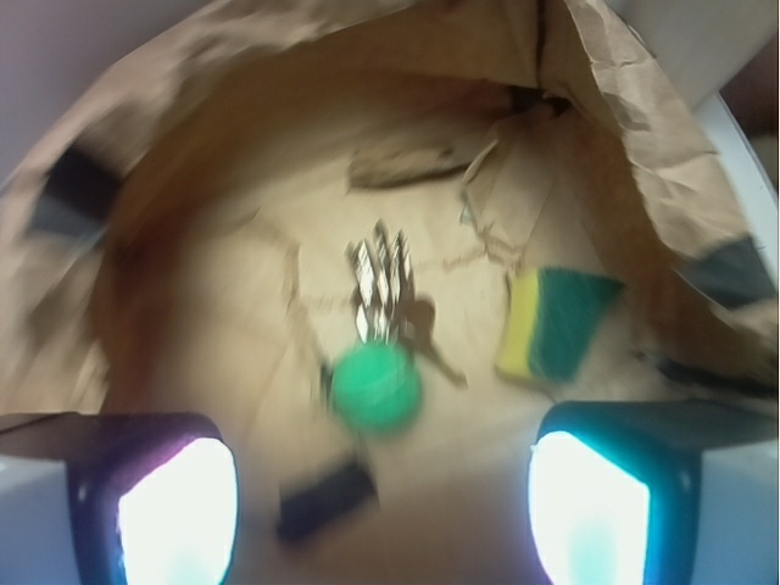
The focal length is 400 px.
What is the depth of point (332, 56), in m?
0.174
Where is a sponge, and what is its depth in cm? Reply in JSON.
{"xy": [558, 305], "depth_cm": 17.5}
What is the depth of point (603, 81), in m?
0.116
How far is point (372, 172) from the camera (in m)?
0.215
